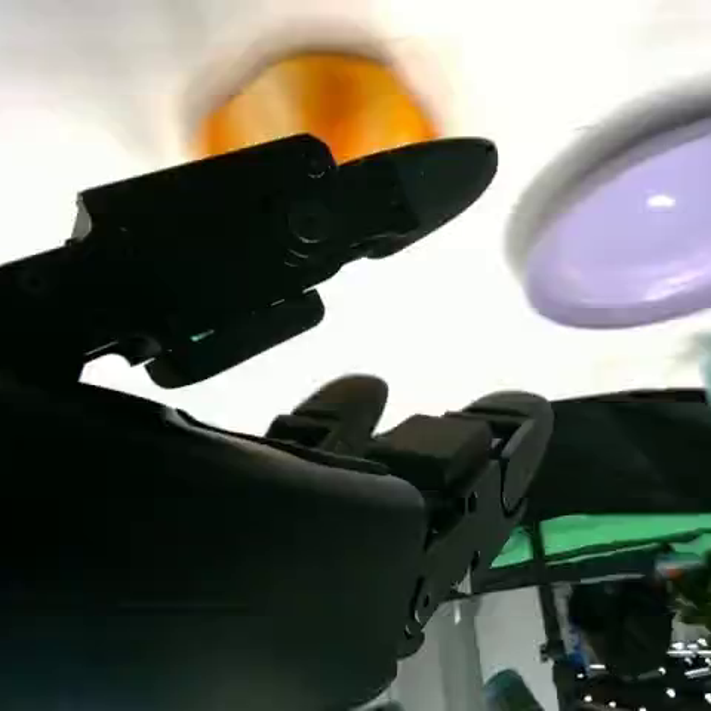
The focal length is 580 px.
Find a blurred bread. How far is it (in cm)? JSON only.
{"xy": [320, 102], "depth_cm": 21.0}
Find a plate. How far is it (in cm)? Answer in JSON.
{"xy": [689, 222], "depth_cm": 35.7}
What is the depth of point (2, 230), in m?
0.266
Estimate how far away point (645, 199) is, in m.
0.327
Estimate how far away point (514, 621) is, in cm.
197.9
